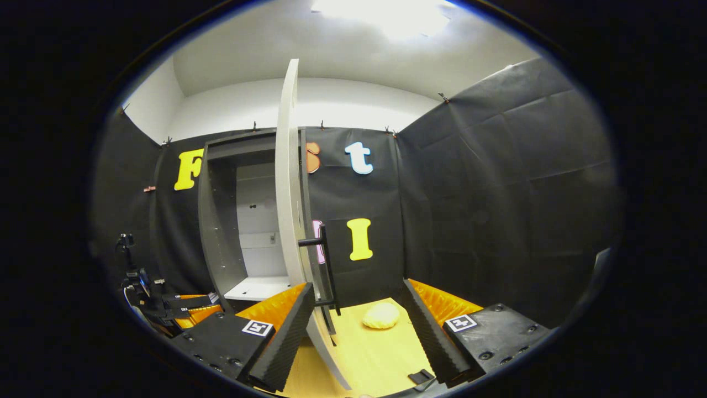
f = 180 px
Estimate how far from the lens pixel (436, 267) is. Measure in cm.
about 89.7 cm
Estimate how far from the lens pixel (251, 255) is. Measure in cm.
about 65.7 cm
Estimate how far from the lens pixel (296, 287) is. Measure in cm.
about 13.0 cm
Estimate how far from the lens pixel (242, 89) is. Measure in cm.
about 121.4 cm
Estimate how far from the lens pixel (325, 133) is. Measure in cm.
about 113.4 cm
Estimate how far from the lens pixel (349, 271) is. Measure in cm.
about 103.6 cm
